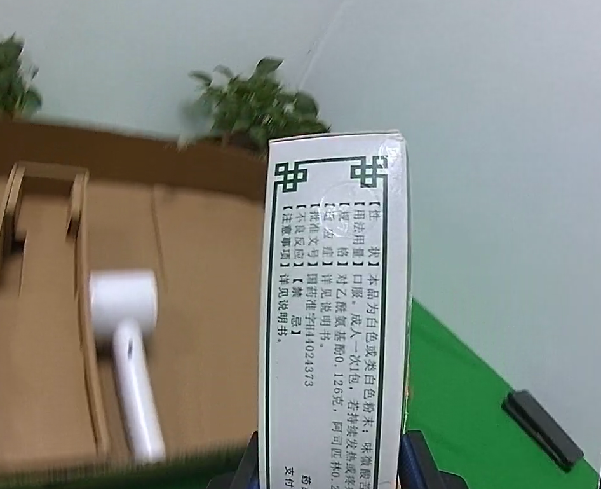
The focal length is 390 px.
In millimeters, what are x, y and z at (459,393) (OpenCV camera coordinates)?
(239, 216, 520)

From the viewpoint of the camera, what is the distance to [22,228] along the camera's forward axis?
0.938 ft

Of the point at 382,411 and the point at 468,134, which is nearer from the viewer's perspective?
the point at 382,411

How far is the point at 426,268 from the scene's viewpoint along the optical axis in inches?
32.84

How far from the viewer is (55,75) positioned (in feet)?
3.169

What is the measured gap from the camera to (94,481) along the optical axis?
0.191 meters

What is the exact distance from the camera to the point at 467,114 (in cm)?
79.9

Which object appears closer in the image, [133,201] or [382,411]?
[382,411]

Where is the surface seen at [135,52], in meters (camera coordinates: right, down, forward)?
(-0.525, -0.640, 1.068)

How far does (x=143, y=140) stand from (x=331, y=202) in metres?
0.406

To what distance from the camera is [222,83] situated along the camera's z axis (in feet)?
4.107

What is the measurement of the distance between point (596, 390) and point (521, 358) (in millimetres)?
163

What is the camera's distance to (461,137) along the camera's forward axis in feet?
2.642

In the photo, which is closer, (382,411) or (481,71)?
(382,411)

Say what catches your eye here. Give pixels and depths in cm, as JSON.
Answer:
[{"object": "open cardboard box", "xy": [206, 229], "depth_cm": 46.7}, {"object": "white hair dryer", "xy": [126, 336], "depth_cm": 26.6}]

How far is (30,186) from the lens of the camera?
31.2 cm

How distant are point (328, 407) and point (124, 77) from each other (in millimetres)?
1305

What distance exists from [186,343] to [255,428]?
0.324 ft
